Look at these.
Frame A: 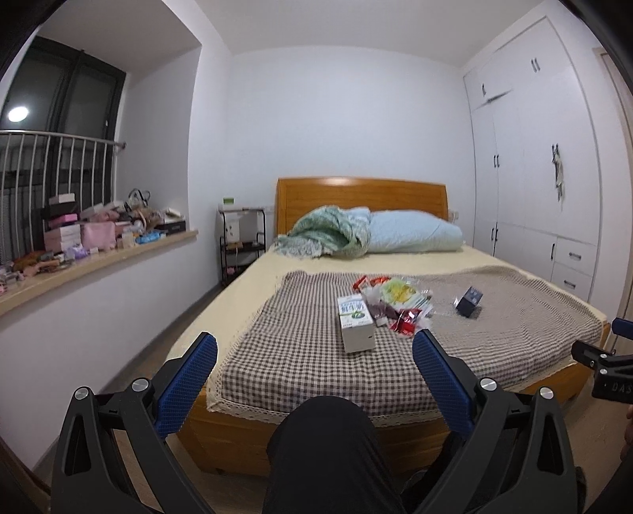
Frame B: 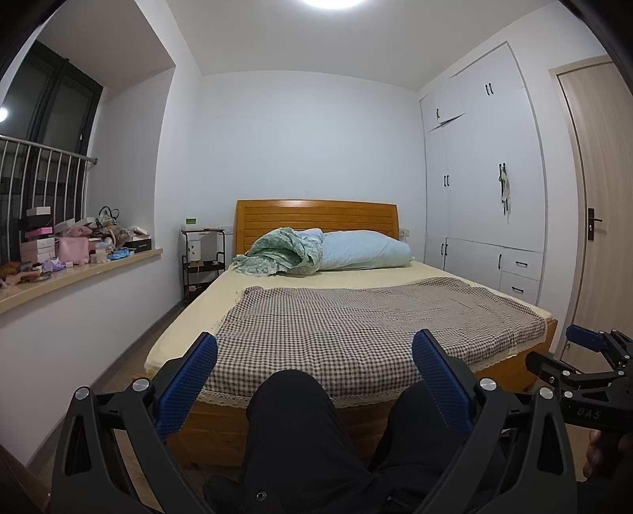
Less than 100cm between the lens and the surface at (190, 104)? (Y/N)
N

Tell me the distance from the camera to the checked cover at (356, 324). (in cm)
80.6cm

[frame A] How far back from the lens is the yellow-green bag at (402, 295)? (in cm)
70.1cm

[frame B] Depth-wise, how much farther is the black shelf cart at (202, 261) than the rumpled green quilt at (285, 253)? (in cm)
50.1cm

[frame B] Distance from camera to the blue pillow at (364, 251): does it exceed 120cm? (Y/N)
Y

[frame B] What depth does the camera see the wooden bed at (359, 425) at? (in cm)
57.2cm

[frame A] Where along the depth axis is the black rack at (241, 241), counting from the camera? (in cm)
215.6cm

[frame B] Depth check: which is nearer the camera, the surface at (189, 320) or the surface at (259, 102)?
the surface at (189, 320)

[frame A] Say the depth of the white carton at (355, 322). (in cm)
51.9cm

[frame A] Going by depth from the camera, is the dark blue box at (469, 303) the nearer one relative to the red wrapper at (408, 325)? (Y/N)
N

